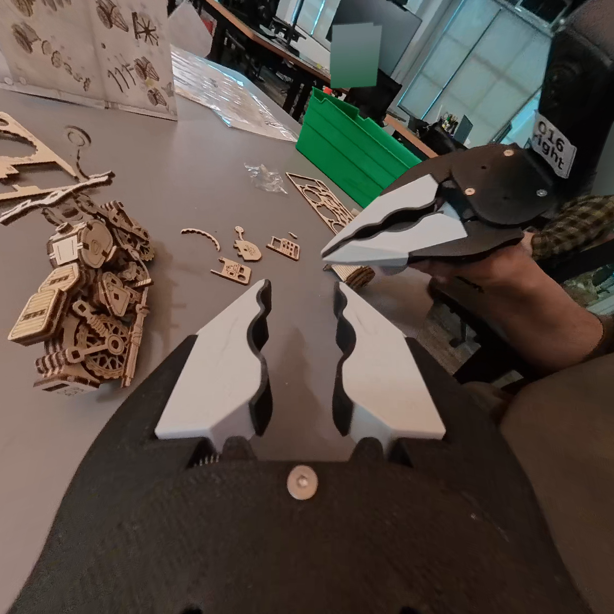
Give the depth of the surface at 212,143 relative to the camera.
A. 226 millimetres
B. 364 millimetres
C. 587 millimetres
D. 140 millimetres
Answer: B. 364 millimetres
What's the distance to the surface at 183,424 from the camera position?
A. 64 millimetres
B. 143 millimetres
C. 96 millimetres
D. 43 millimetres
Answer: A. 64 millimetres
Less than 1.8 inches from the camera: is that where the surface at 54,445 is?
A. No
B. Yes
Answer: A. No
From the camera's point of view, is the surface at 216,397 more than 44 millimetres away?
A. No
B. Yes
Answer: B. Yes
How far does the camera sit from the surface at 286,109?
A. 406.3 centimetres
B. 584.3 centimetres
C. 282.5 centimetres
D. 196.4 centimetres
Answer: C. 282.5 centimetres
